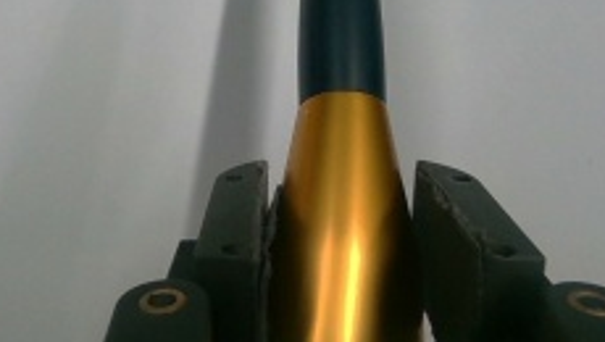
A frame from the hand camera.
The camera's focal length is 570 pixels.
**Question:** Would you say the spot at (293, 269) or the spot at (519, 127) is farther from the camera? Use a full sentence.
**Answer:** Between the spot at (293, 269) and the spot at (519, 127), the greater distance from the camera belongs to the spot at (519, 127).

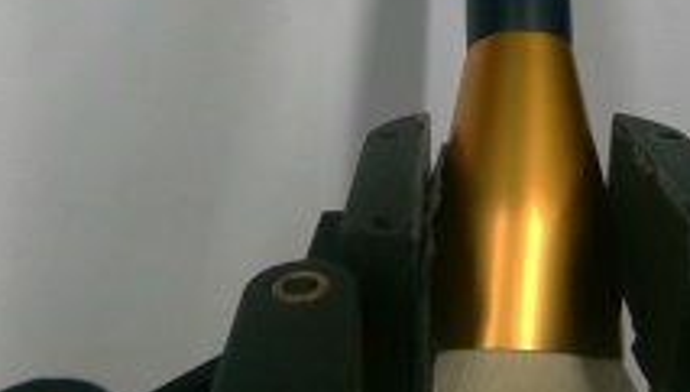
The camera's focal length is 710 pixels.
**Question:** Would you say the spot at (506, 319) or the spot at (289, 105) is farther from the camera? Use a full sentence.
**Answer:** Between the spot at (506, 319) and the spot at (289, 105), the greater distance from the camera belongs to the spot at (289, 105).

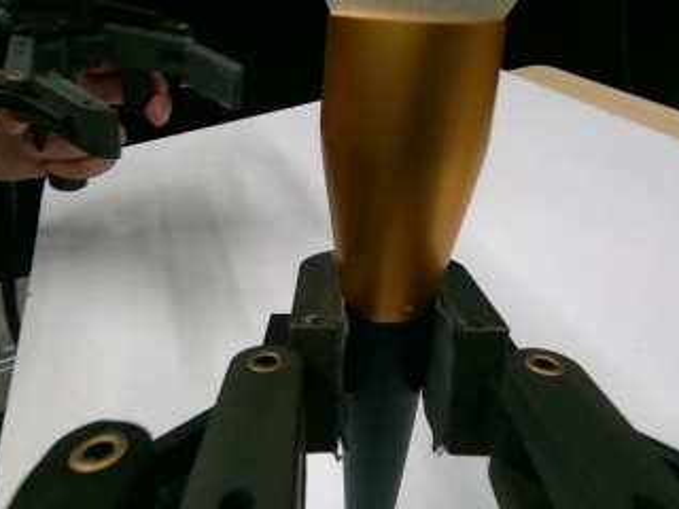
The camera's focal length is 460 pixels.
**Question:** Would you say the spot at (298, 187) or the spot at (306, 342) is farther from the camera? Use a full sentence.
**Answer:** Between the spot at (298, 187) and the spot at (306, 342), the greater distance from the camera belongs to the spot at (298, 187).

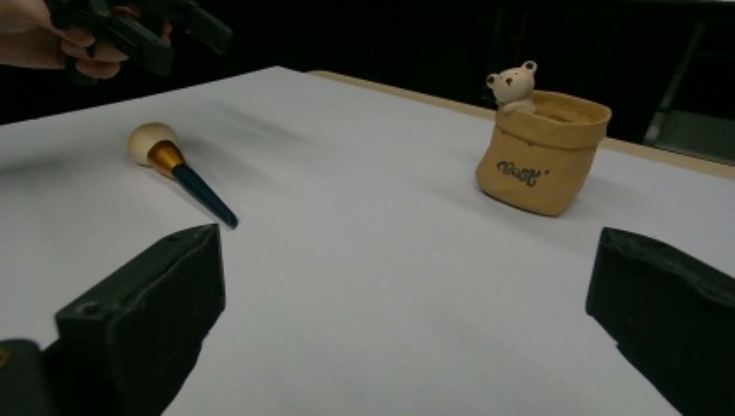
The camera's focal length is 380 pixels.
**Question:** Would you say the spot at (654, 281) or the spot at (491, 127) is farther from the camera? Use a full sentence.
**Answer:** Between the spot at (654, 281) and the spot at (491, 127), the greater distance from the camera belongs to the spot at (491, 127).

